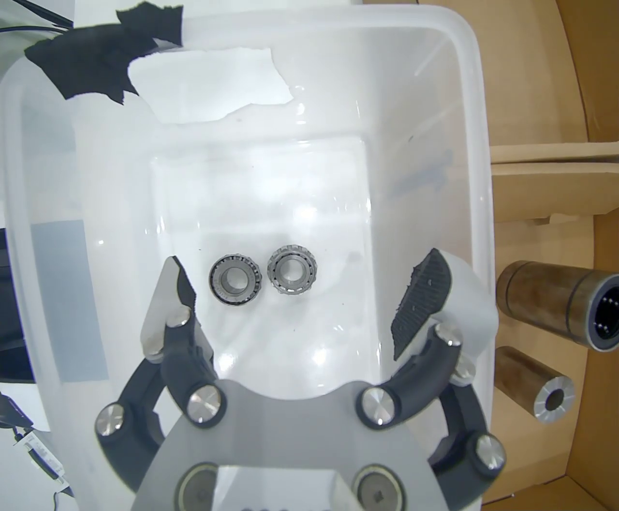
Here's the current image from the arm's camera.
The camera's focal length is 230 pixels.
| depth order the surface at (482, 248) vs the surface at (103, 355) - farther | the surface at (103, 355) |
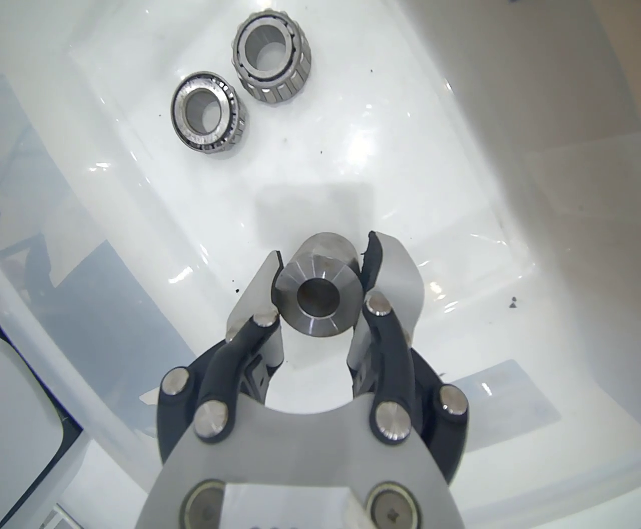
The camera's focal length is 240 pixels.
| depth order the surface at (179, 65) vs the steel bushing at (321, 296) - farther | the surface at (179, 65) |
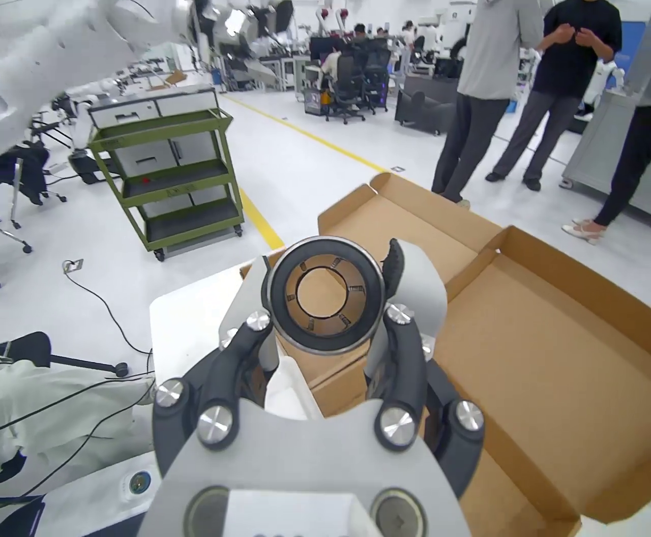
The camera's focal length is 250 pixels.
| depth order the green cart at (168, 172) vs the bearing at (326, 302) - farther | the green cart |
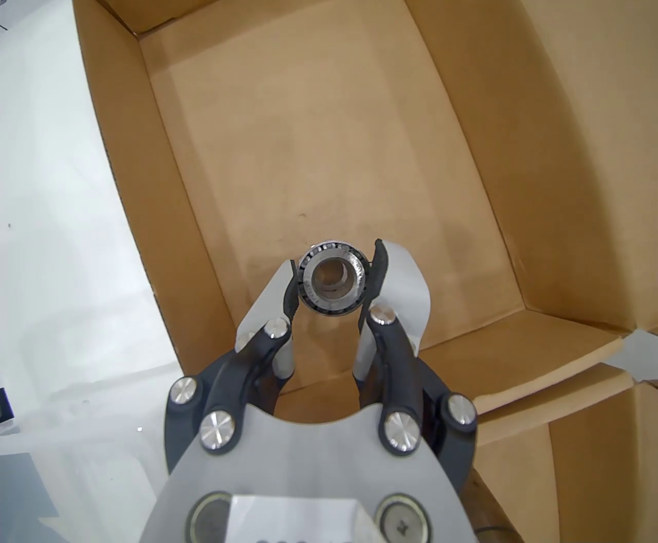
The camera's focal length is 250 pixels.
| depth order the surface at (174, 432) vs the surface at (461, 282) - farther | the surface at (461, 282) |
